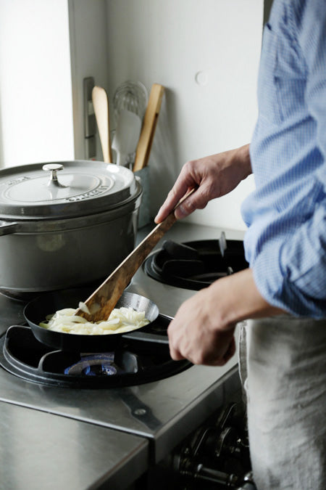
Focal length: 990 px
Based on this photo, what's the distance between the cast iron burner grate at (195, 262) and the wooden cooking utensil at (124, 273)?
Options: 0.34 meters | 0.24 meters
0.34 meters

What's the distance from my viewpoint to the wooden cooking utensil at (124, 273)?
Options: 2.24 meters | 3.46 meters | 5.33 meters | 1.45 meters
1.45 meters

